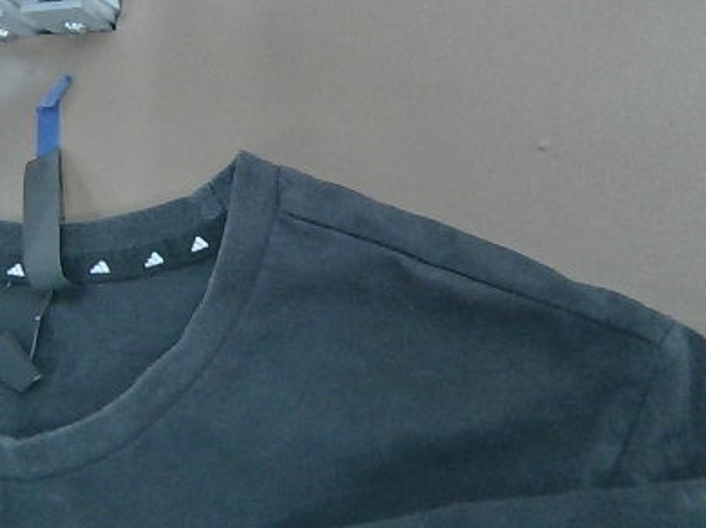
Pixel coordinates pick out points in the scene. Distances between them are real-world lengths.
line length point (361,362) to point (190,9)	14.6 cm
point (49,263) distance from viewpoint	29.7 cm
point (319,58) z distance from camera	29.2 cm
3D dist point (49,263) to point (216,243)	6.2 cm
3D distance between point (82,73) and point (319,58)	9.5 cm
